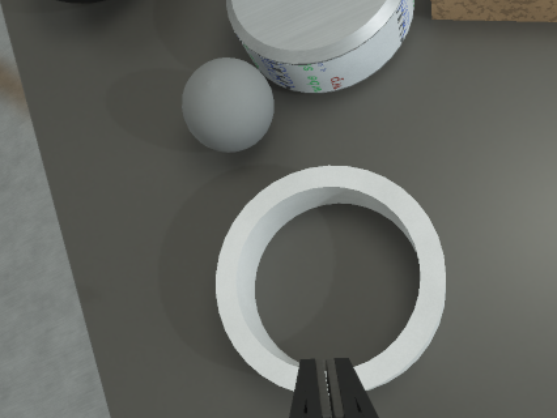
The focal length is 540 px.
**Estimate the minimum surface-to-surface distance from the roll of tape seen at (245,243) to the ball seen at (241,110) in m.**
0.026 m

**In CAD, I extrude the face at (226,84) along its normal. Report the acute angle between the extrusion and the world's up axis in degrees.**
20 degrees

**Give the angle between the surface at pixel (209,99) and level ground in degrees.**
20 degrees

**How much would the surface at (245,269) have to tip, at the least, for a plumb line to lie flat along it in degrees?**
0 degrees

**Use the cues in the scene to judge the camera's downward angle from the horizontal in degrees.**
66 degrees

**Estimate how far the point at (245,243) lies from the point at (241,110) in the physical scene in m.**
0.058 m

